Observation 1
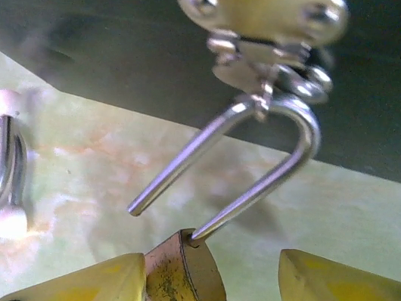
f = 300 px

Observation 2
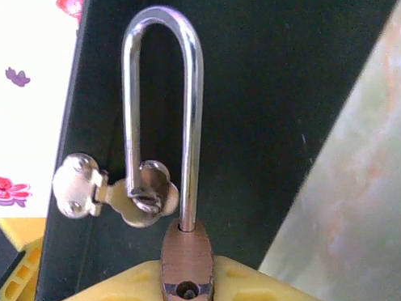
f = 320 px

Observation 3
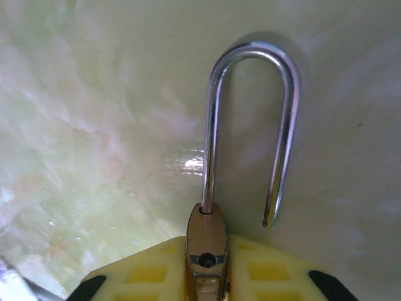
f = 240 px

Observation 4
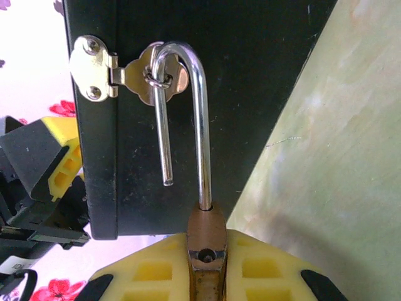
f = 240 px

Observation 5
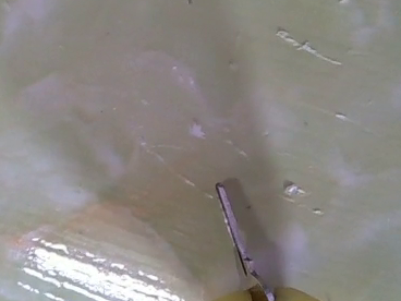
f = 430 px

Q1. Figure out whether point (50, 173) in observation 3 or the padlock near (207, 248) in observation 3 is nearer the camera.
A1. the padlock near (207, 248) in observation 3

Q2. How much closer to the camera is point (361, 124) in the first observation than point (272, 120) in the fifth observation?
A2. 27 millimeters

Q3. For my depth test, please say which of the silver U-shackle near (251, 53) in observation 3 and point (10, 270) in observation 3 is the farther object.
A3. point (10, 270) in observation 3

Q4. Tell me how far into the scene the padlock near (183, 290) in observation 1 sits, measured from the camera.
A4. 83 millimeters

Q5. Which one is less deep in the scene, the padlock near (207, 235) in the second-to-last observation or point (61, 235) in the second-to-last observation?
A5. the padlock near (207, 235) in the second-to-last observation

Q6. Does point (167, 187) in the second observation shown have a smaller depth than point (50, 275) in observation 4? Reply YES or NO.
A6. YES

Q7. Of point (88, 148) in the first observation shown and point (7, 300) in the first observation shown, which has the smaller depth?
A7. point (7, 300) in the first observation shown

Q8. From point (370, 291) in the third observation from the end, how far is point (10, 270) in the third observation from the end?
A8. 327 millimeters

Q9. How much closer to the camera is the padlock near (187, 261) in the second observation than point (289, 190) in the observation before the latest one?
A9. 24 millimeters

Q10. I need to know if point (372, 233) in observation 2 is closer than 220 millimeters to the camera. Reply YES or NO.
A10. YES

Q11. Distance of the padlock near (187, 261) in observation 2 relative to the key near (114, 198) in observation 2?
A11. 39 millimeters

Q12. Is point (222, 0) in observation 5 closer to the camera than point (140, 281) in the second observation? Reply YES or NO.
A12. NO

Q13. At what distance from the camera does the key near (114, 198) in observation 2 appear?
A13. 105 millimeters

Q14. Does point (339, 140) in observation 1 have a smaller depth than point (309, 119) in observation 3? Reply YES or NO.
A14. NO

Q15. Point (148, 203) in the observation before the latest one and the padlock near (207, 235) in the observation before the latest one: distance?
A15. 78 millimeters

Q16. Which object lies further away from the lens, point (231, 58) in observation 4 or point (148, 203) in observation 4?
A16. point (148, 203) in observation 4

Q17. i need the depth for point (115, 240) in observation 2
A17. 115 millimeters

